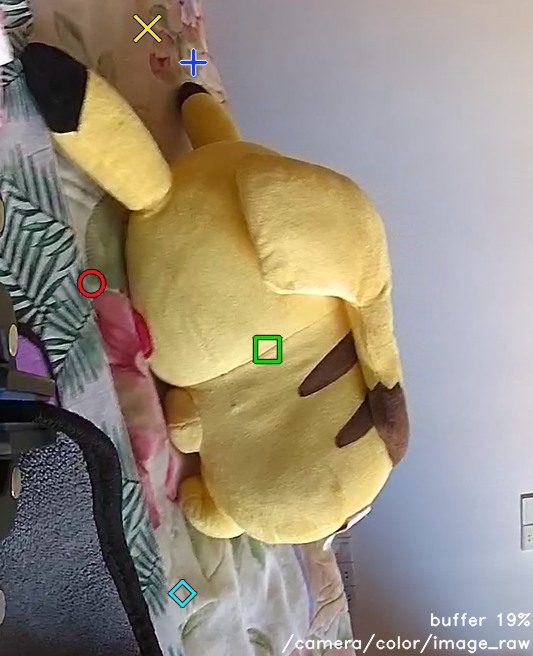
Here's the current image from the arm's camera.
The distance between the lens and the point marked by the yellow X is sixty centimetres.
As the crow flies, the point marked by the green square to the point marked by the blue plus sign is forty-four centimetres.
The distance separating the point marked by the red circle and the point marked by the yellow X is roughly thirty-five centimetres.
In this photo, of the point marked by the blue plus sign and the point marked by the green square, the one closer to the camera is the point marked by the green square.
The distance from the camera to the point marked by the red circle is forty-four centimetres.
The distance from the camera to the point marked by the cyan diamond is forty-nine centimetres.
